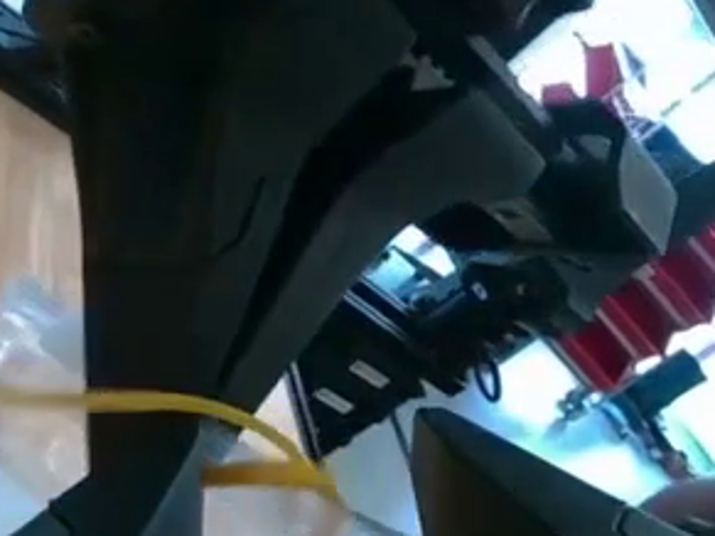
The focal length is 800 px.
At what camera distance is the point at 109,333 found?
0.358 ft

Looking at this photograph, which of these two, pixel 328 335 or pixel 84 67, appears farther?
pixel 328 335

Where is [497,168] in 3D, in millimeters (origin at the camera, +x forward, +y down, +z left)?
(130, -15, -21)

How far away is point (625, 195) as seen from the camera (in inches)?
6.43

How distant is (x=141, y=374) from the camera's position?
4.20 inches

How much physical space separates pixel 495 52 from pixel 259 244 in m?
0.046

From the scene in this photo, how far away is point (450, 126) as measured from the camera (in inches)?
4.74

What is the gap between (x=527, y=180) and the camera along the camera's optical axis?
135 millimetres

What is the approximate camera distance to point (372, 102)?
4.80 inches

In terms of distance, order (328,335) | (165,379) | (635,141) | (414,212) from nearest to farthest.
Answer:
(165,379) → (414,212) → (635,141) → (328,335)

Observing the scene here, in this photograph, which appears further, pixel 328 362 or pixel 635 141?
pixel 328 362

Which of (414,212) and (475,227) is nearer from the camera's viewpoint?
(414,212)

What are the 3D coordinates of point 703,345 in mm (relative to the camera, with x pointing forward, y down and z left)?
(4545, 425, -1836)

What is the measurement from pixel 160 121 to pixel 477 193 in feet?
0.172

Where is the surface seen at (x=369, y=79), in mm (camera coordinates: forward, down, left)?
(108, -25, -1)

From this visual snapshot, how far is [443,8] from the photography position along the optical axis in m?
0.116

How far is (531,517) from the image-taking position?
74 mm

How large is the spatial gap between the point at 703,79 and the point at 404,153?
4.401 meters

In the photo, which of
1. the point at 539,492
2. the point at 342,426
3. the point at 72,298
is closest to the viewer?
the point at 539,492

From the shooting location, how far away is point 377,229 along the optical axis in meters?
0.125

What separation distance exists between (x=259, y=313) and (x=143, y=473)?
0.039m

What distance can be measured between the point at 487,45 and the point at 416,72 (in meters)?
0.011
